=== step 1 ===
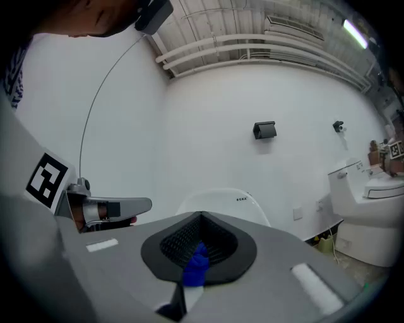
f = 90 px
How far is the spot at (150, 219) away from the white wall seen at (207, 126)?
105.1 centimeters
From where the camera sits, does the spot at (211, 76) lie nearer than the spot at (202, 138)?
no
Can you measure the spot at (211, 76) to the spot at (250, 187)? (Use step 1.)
146.2 centimeters
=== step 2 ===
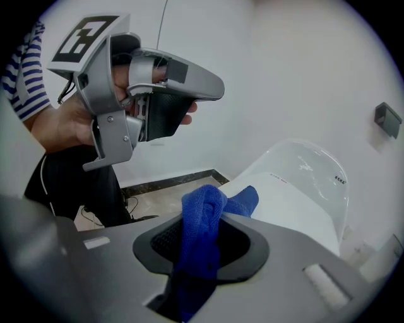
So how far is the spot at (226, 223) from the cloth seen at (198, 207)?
3.0 centimeters
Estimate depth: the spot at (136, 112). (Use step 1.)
77.2 centimeters
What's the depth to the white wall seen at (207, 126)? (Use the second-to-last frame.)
87.1 centimeters
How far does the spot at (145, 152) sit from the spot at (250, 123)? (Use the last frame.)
77.1 centimeters
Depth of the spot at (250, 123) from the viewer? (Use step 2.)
66.2 centimeters
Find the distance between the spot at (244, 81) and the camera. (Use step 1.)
90.3 centimeters
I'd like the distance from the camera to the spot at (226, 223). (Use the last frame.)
7.5 centimeters
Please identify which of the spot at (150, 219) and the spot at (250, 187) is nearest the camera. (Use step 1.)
the spot at (250, 187)
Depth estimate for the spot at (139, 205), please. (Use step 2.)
52.9 centimeters
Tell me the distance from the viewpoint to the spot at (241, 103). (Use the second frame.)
68.4 centimeters
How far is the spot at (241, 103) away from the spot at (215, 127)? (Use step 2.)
29.6 centimeters
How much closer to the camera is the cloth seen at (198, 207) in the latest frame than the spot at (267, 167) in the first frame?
56.3 centimeters
